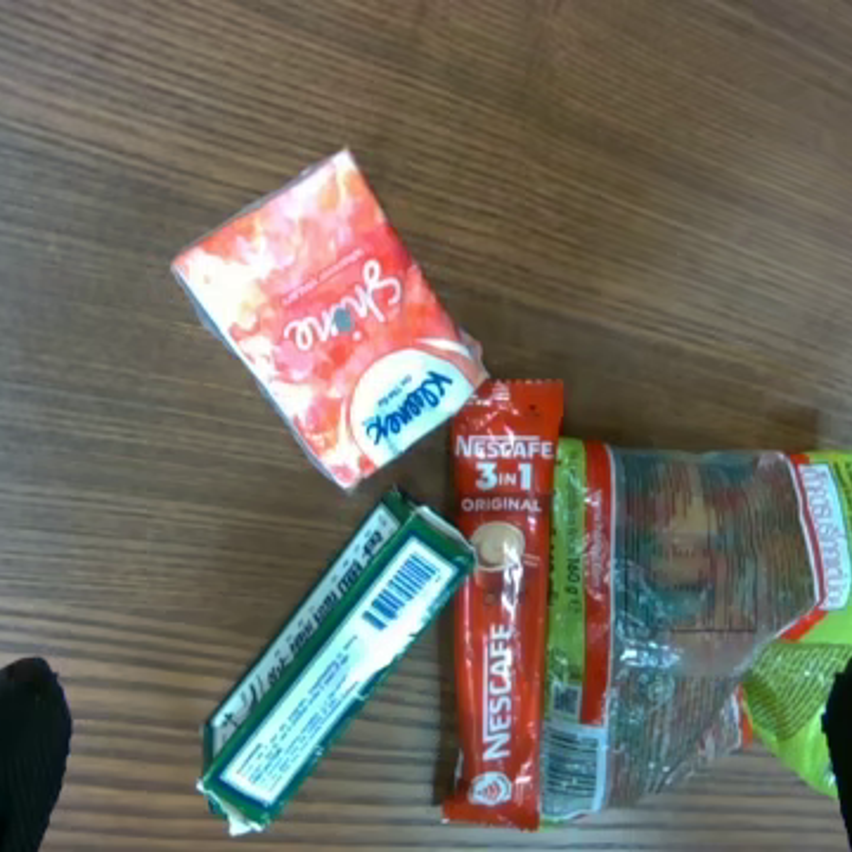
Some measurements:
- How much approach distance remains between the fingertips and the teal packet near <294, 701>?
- Around 83 mm.
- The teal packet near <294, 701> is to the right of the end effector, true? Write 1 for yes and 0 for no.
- 0
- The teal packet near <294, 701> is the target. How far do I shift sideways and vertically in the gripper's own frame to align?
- Left by 42 mm, down by 86 mm.
